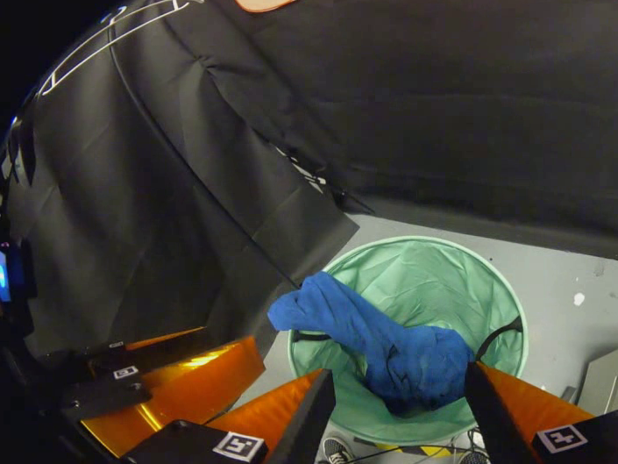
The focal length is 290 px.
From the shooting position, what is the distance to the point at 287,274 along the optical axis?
44.45 inches

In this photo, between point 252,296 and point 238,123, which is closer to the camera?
point 238,123

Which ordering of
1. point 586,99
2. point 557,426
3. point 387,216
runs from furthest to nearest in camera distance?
point 387,216
point 586,99
point 557,426

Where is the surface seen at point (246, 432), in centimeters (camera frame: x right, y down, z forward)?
(-3.3, 8.6, 8.3)

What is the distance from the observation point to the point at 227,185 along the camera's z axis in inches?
36.82

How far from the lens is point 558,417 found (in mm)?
51

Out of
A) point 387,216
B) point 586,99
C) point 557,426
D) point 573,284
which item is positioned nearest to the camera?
point 557,426

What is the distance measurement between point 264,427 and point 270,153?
99.4 centimetres

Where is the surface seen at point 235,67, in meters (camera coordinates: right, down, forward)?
(-0.298, -0.616, 0.768)

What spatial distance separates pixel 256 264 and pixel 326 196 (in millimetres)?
415

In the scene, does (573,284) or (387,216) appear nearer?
(573,284)

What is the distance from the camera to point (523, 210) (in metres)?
0.741

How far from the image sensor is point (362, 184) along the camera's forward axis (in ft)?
3.477

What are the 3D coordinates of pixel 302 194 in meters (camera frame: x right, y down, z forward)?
(-0.028, -0.164, 1.085)

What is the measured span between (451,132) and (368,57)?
0.329 meters

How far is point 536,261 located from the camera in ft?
2.736

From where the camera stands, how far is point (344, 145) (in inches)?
35.83

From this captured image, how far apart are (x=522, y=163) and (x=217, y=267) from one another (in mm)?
1058

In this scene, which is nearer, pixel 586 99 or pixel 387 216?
pixel 586 99

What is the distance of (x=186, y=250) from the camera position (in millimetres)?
899

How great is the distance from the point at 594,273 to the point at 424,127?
3.108 ft

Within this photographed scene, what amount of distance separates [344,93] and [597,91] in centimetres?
66.7

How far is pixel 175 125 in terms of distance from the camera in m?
0.799
